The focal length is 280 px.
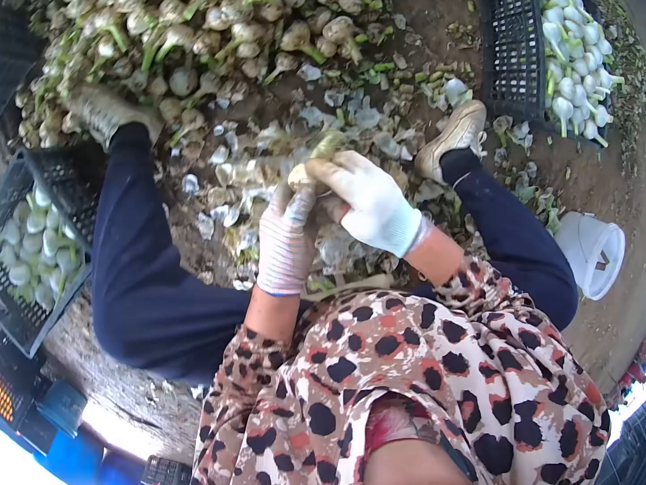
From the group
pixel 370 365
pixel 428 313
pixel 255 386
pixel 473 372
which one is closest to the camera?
pixel 473 372

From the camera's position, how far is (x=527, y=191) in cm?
63.8

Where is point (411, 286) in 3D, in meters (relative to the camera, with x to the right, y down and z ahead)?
(0.248, 0.123, 0.735)

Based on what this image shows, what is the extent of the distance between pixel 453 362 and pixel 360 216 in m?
0.187

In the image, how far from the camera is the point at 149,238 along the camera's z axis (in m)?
0.367

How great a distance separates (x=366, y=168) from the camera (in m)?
0.305

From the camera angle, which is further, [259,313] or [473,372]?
[259,313]

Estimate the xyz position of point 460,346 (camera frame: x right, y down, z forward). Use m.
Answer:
(0.136, 0.101, 0.231)

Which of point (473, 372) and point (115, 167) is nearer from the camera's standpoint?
point (473, 372)

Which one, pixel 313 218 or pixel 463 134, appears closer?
pixel 313 218

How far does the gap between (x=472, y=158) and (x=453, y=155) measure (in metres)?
0.043

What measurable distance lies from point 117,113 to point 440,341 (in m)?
0.613

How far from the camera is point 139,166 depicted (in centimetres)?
40.1

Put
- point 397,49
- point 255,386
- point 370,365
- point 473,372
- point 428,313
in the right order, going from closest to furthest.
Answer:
1. point 473,372
2. point 370,365
3. point 428,313
4. point 255,386
5. point 397,49

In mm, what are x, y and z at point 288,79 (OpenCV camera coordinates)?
(-68, -340, 495)

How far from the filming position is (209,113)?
1.676 ft

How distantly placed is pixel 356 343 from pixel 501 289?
8.37 inches

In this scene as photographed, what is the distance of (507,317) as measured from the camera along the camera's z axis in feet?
0.780

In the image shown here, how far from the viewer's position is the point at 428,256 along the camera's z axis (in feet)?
1.046

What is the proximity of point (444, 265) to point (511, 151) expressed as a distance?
564 millimetres

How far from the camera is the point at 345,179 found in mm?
293

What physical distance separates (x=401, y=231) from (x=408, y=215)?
2.2 centimetres

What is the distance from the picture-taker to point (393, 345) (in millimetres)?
244
